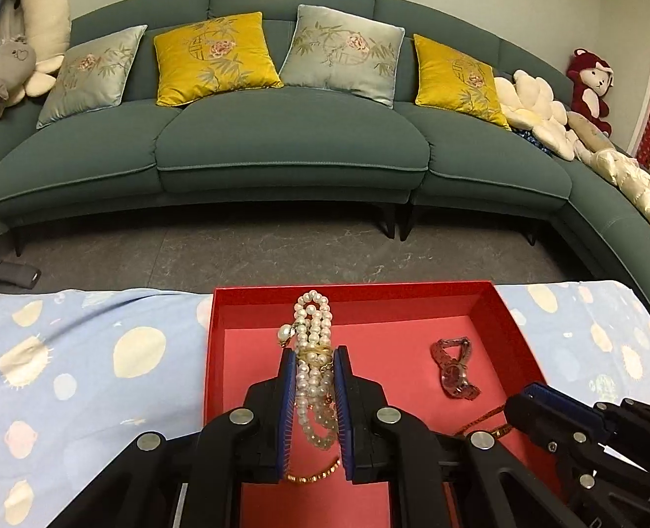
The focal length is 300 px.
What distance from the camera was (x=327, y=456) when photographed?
172 mm

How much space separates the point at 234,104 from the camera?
2.435 ft

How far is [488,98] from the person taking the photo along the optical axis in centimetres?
97.3

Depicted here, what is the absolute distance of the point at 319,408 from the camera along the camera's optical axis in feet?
0.377

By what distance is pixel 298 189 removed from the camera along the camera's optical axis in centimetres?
76.3

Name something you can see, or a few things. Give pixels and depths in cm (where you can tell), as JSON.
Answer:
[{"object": "red tray", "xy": [414, 304], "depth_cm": 25.2}, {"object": "white pearl bracelet", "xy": [313, 346]}]

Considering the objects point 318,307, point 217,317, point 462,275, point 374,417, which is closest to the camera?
point 374,417

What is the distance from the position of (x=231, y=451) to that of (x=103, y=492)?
37mm

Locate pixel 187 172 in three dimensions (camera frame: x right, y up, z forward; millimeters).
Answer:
(-324, 222, 652)

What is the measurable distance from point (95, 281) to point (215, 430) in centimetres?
92.6

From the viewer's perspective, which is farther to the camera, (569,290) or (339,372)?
(569,290)

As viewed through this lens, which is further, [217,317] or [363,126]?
[363,126]

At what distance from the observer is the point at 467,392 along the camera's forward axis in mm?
211

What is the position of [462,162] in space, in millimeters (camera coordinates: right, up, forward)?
(385, 287, 763)

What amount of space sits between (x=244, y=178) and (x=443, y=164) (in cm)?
52.2

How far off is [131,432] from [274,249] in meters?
0.764

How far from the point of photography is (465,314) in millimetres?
277

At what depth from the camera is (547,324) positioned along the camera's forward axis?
0.285 metres
